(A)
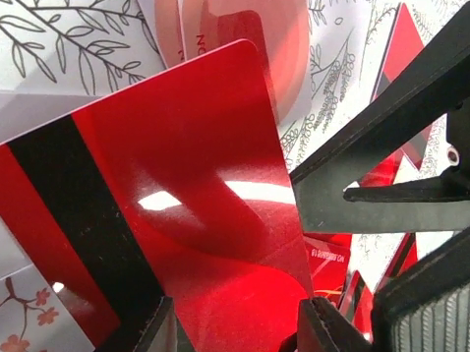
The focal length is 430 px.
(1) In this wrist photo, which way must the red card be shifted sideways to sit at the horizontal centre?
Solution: right
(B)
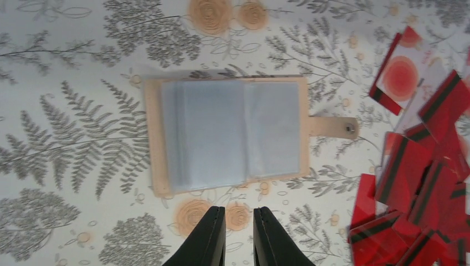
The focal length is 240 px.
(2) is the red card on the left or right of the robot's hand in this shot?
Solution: right
